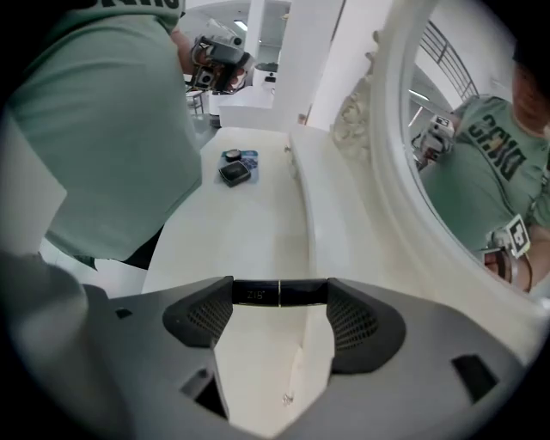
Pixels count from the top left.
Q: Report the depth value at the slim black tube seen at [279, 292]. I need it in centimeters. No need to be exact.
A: 9 centimeters.
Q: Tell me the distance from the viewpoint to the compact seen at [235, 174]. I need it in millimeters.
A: Approximately 310 millimeters.
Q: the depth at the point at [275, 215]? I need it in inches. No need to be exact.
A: About 11 inches from the camera.
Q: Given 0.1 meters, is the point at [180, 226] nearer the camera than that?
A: no
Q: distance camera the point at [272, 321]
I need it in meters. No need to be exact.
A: About 0.18 meters.
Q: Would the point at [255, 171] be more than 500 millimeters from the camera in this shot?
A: no
